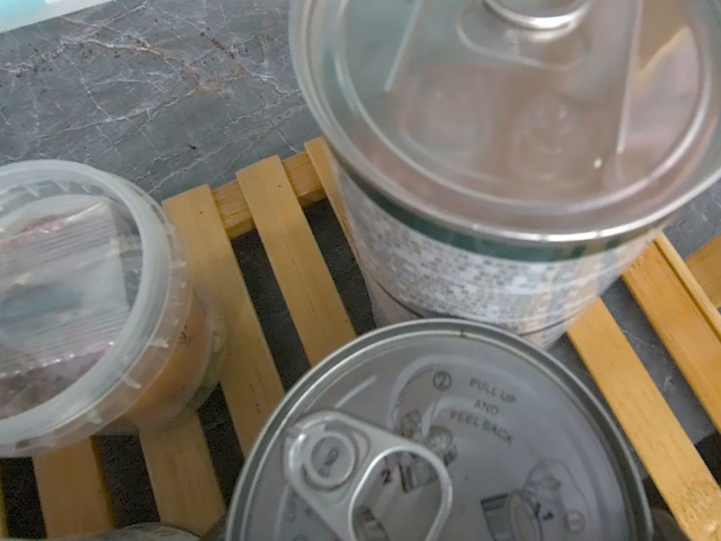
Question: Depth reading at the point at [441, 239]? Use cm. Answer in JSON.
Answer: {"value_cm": 7.0}

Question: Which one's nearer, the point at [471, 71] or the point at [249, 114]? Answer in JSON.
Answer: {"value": "point at [471, 71]"}

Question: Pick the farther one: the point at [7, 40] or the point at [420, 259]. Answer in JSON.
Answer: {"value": "point at [7, 40]"}

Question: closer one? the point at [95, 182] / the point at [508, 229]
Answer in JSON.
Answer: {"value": "point at [508, 229]"}

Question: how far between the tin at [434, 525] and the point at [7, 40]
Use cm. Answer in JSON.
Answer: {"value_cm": 32.2}

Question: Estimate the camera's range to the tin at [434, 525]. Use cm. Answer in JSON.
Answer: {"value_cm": 7.8}

